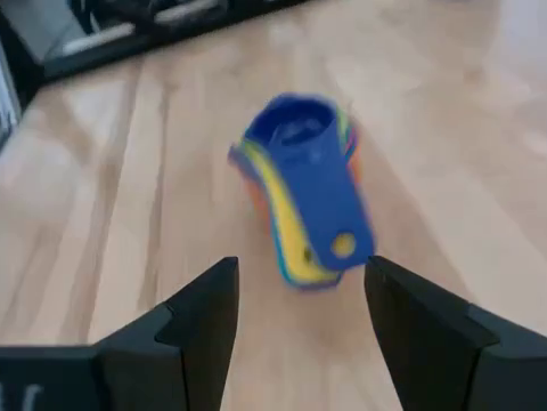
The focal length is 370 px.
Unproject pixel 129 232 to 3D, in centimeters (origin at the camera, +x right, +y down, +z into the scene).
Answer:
(-11.8, 2.2, 29.7)

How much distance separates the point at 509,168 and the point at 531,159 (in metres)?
0.017

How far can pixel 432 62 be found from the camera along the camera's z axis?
366 mm

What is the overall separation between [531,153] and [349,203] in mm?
165

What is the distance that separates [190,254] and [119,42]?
1.519ft

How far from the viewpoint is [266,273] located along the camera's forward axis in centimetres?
24.1

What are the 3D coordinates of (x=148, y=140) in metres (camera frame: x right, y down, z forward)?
(-0.133, -0.068, 0.388)

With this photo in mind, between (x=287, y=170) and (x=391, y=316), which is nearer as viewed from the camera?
(x=391, y=316)

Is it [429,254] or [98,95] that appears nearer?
[429,254]

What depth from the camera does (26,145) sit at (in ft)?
1.474

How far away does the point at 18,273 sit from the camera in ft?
0.962

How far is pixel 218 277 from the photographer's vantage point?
8.8 centimetres

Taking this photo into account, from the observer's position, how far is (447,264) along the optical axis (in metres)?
0.217

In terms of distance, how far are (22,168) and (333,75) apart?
1.195ft

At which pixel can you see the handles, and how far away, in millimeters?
(311, 217), 184 millimeters

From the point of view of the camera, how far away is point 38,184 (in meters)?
0.380

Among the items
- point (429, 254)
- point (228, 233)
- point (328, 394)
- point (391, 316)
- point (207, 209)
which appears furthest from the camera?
point (207, 209)

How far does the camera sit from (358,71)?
1.267 ft
